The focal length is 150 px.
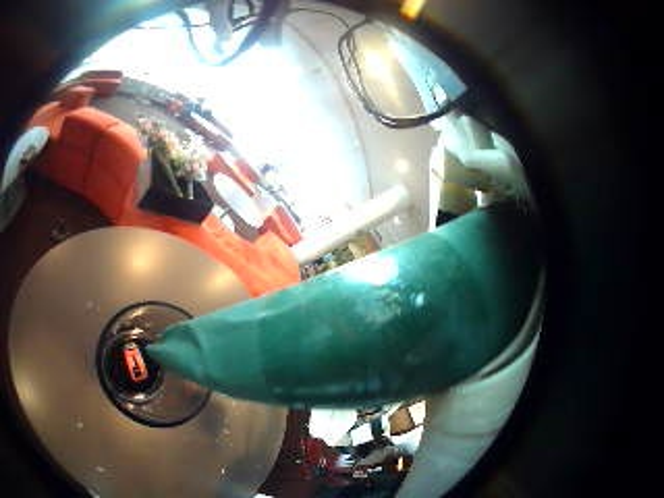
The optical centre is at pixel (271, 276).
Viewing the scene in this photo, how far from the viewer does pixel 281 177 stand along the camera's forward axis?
4279 millimetres

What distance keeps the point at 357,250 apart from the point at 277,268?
4786 millimetres

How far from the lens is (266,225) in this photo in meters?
3.409

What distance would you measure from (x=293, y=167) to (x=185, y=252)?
478.8 centimetres

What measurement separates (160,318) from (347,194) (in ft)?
17.804

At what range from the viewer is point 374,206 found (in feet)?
9.009

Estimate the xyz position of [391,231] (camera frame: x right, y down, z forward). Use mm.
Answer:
(4262, -1579, 4460)

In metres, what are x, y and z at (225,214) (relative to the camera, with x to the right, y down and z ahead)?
(-0.667, -0.923, 2.185)

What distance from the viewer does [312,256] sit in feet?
10.771

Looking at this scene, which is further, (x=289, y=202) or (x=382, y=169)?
(x=289, y=202)

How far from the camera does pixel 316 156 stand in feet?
11.760

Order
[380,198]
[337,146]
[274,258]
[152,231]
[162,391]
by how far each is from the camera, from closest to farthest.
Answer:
[162,391] < [152,231] < [274,258] < [380,198] < [337,146]

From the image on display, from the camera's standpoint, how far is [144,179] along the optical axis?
0.484 metres

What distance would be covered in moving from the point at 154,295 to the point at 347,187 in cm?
533.3

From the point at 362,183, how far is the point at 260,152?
10.423 feet

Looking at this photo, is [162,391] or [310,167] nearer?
[162,391]

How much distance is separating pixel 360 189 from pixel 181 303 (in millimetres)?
5455

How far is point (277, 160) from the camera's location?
3.915 meters

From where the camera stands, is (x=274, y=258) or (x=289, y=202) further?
(x=289, y=202)

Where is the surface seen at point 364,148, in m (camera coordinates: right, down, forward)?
(2.535, -3.441, 2.961)

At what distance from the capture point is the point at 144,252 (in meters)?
0.364

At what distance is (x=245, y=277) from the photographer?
97.7cm

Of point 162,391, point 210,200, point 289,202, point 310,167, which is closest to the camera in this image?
point 162,391
